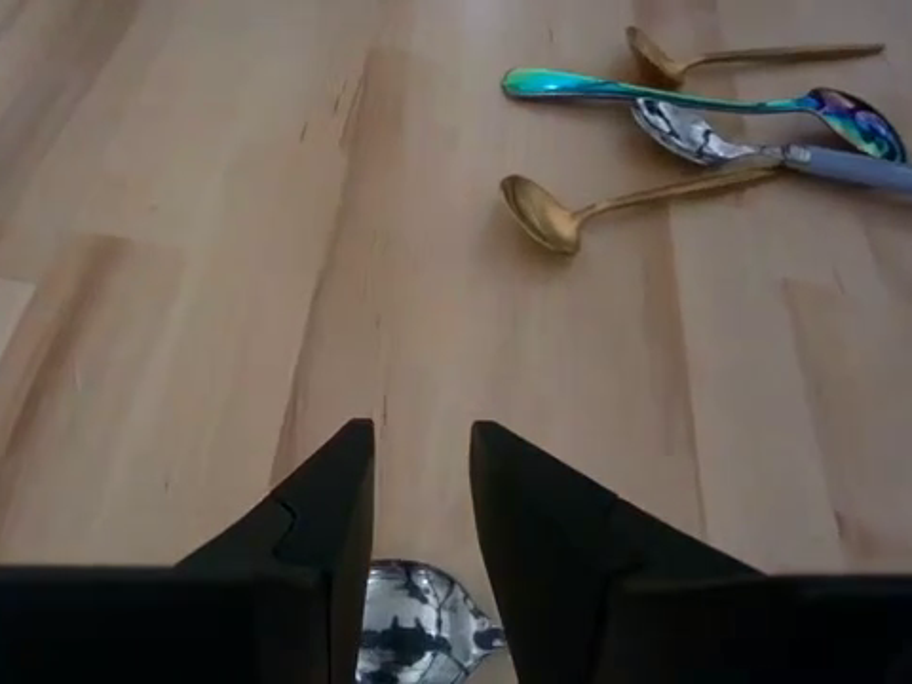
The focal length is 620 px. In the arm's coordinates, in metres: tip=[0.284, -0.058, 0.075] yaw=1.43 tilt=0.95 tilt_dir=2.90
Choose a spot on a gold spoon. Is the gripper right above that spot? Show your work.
Gold spoon: at (664, 69)
Going straight down, the gripper lands at: (370, 570)
Gap right in the image ≈ 0.140 m
Gap up in the image ≈ 0.236 m
Image right, in the arm's axes = (cos(yaw), sin(yaw)) = (cos(1.43), sin(1.43)) = (0.140, 0.990)
Image up, in the arm's axes = (-sin(yaw), cos(yaw)) = (-0.990, 0.140)
Move = gap right * image right + gap up * image up = 0.140 * (0.140, 0.990) + 0.236 * (-0.990, 0.140) = (-0.214, 0.172) m
Goal = tip + move = (0.284, -0.058) + (-0.214, 0.172) = (0.070, 0.114) m
Length of the move = sqrt((-0.214)^2 + 0.172^2) = 0.275 m
Lined up (within 0.02 m)? 0.275 >= 0.02, so no
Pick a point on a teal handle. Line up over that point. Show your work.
Teal handle: at (529, 84)
Going straight down, the gripper lands at: (370, 570)
Gap right in the image ≈ 0.070 m
Gap up in the image ≈ 0.215 m
Image right, in the arm's axes = (cos(yaw), sin(yaw)) = (cos(1.43), sin(1.43)) = (0.140, 0.990)
Image up, in the arm's axes = (-sin(yaw), cos(yaw)) = (-0.990, 0.140)
Move = gap right * image right + gap up * image up = 0.070 * (0.140, 0.990) + 0.215 * (-0.990, 0.140) = (-0.203, 0.099) m
Goal = tip + move = (0.284, -0.058) + (-0.203, 0.099) = (0.081, 0.041) m
Length of the move = sqrt((-0.203)^2 + 0.099^2) = 0.226 m
Lined up already (within 0.02 m)? 0.226 >= 0.02, so no
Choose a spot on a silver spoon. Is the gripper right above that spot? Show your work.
Silver spoon: at (677, 126)
Going straight down, the gripper lands at: (370, 570)
Gap right in the image ≈ 0.135 m
Gap up in the image ≈ 0.191 m
Image right, in the arm's axes = (cos(yaw), sin(yaw)) = (cos(1.43), sin(1.43)) = (0.140, 0.990)
Image up, in the arm's axes = (-sin(yaw), cos(yaw)) = (-0.990, 0.140)
Move = gap right * image right + gap up * image up = 0.135 * (0.140, 0.990) + 0.191 * (-0.990, 0.140) = (-0.170, 0.160) m
Goal = tip + move = (0.284, -0.058) + (-0.170, 0.160) = (0.114, 0.102) m
Length of the move = sqrt((-0.170)^2 + 0.160^2) = 0.233 m
Lined up (within 0.02 m)? 0.233 >= 0.02, so no
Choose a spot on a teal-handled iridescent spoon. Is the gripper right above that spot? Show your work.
Teal-handled iridescent spoon: at (846, 113)
Going straight down, the gripper lands at: (370, 570)
Gap right in the image ≈ 0.220 m
Gap up in the image ≈ 0.207 m
Image right, in the arm's axes = (cos(yaw), sin(yaw)) = (cos(1.43), sin(1.43)) = (0.140, 0.990)
Image up, in the arm's axes = (-sin(yaw), cos(yaw)) = (-0.990, 0.140)
Move = gap right * image right + gap up * image up = 0.220 * (0.140, 0.990) + 0.207 * (-0.990, 0.140) = (-0.174, 0.247) m
Goal = tip + move = (0.284, -0.058) + (-0.174, 0.247) = (0.110, 0.189) m
Length of the move = sqrt((-0.174)^2 + 0.247^2) = 0.302 m
Lined up (within 0.02 m)? 0.302 >= 0.02, so no
